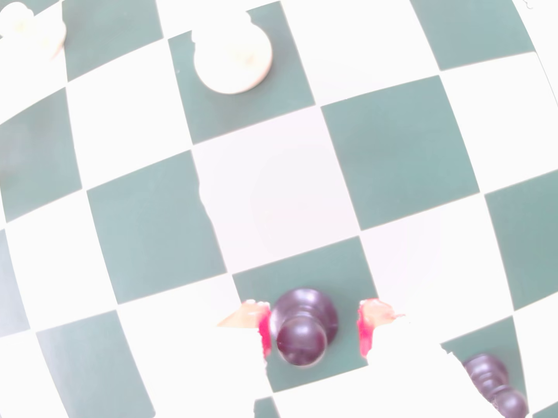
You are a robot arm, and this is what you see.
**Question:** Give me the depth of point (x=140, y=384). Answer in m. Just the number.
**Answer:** 0.130

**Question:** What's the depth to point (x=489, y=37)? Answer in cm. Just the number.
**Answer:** 12.7

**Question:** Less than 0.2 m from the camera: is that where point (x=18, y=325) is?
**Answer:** Yes

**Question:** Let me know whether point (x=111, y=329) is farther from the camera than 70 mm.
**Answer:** Yes

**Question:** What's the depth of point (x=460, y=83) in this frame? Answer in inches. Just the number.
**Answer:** 5.0

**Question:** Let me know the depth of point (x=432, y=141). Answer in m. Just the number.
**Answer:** 0.127

